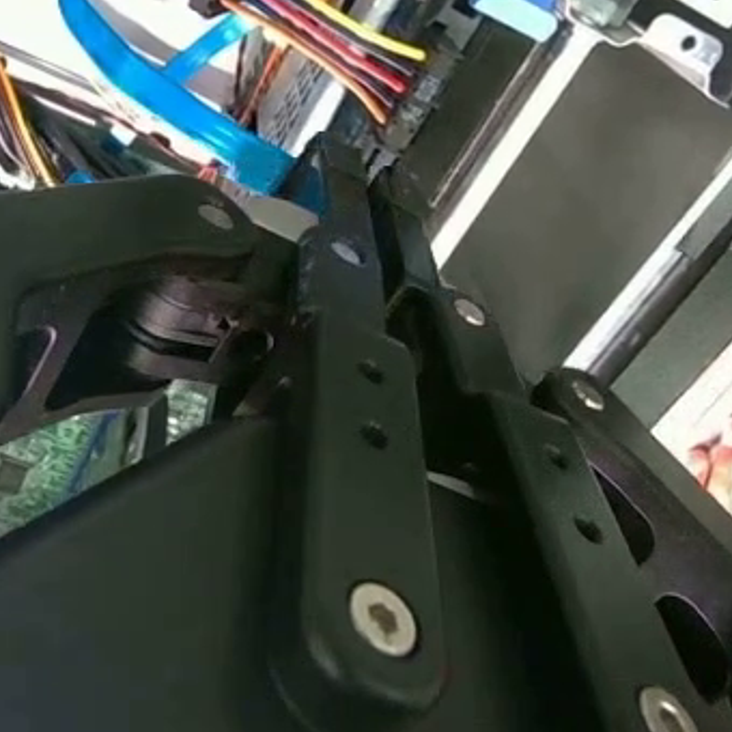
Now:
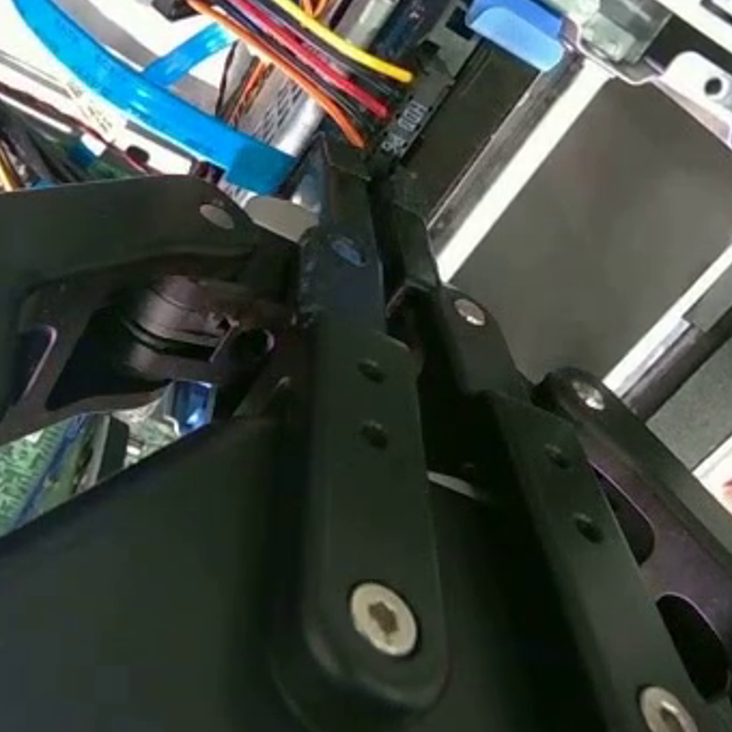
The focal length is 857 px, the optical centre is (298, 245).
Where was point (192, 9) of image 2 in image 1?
[224, 7]
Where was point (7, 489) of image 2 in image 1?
[54, 466]
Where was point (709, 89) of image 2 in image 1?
[685, 45]
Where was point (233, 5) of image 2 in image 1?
[261, 1]
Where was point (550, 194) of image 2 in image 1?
[548, 151]
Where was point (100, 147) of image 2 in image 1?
[129, 136]
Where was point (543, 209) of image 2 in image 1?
[543, 165]
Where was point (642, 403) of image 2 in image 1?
[644, 328]
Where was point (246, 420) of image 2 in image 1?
on the gripper
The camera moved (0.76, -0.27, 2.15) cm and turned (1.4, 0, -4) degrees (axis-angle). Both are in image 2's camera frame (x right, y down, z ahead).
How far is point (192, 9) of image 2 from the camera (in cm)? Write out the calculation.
In image 1: (224, 7)
Lens distortion: small
Without the rotation = (224, 7) rotated by (-1.4, 0, 4) degrees = (240, 25)
Disparity in x = 240 - 192 = 48 px
Pixels from centre = 240 - 298 = -58 px
Depth = (focal length * move right - pixels from centre * move ahead) / disparity = (857 * 0.76 - (-58) * 2.15) / 48 = (651.32 - (-124.7)) / 48 = 776.02 / 48 = 16.2 cm
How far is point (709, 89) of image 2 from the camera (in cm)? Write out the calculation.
In image 1: (685, 45)
Lens distortion: small
Without the rotation = (685, 45) rotated by (-1.4, 0, 4) degrees = (695, 94)
Disparity in x = 695 - 709 = -14 px
Pixels from centre = 695 - 298 = 397 px
Depth = (focal length * move right - pixels from centre * move ahead) / disparity = (857 * 0.76 - 397 * 2.15) / (-14) = (651.32 - 853.55) / (-14) = -202.23 / (-14) = 14.4 cm
